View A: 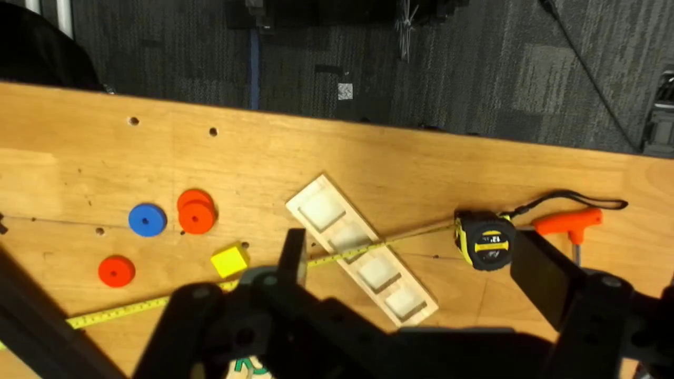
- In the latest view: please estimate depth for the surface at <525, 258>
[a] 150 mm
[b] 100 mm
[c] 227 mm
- [a]
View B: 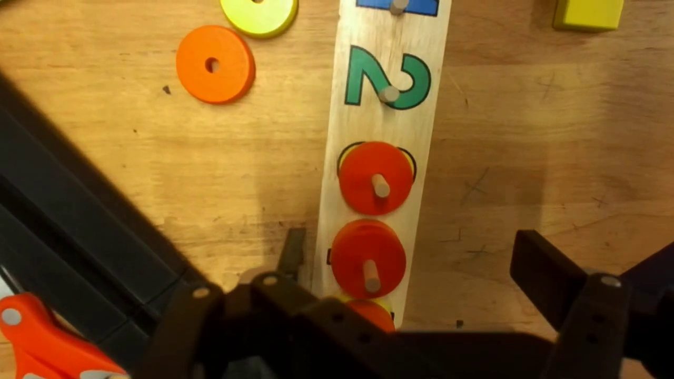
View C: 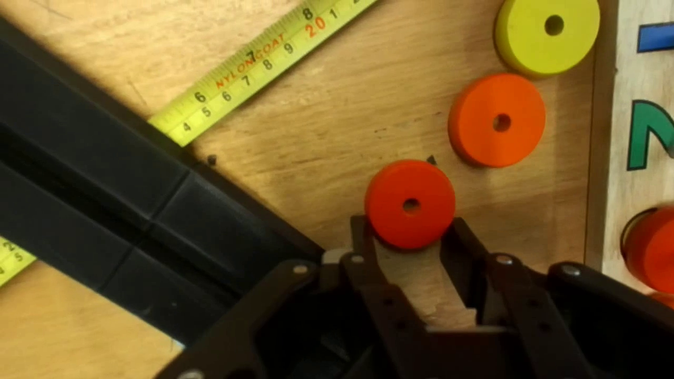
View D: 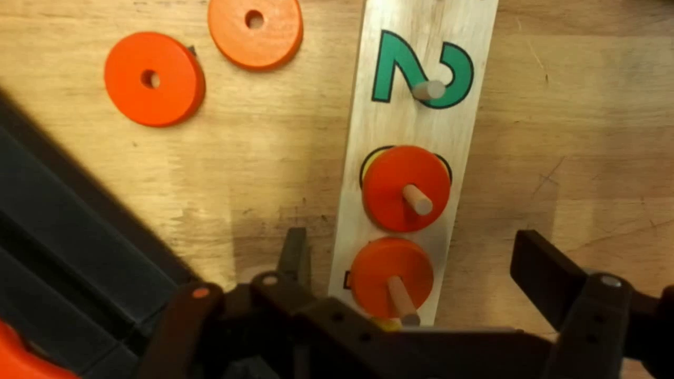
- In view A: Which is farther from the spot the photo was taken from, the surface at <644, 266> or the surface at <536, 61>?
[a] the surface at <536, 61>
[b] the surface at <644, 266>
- [a]
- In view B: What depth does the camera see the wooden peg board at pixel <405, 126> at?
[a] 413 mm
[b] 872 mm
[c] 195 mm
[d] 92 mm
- [c]
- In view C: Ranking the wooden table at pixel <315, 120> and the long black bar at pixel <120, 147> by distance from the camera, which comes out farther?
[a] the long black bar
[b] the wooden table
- [b]
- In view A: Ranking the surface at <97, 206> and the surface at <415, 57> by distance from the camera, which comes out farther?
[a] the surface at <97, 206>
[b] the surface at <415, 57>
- [b]
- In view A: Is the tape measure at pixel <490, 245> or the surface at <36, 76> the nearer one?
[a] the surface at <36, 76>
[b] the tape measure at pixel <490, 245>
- [b]
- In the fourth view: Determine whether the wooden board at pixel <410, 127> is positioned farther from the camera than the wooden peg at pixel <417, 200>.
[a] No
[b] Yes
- [b]
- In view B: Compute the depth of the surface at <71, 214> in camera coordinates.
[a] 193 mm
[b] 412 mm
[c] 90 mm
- [a]
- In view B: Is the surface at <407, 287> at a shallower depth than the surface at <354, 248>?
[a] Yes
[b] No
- [b]
